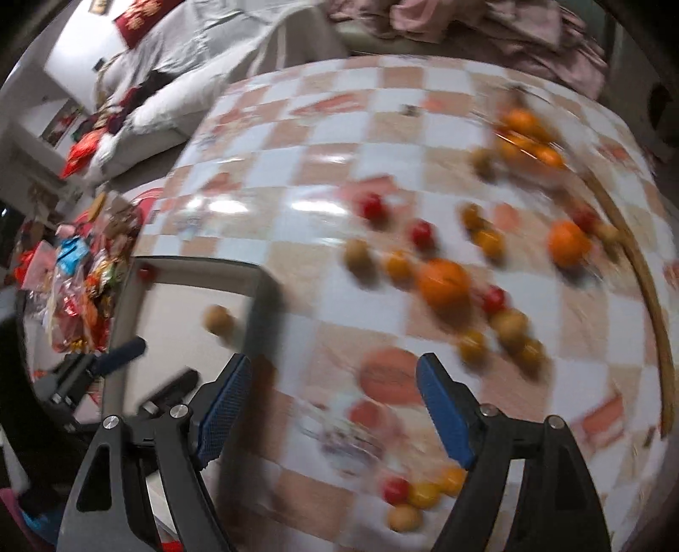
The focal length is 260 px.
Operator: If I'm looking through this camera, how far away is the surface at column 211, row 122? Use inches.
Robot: Roughly 14.4 inches from the viewpoint.
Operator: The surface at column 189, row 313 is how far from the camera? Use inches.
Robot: Roughly 9.4 inches.
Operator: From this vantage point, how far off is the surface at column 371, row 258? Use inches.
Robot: Approximately 8.1 inches.
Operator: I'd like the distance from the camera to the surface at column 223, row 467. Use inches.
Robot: Approximately 6.2 inches.
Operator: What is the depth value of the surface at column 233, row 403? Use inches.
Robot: I'd say 3.5 inches.
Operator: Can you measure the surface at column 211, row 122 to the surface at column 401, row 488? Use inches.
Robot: Somewhere around 22.1 inches.
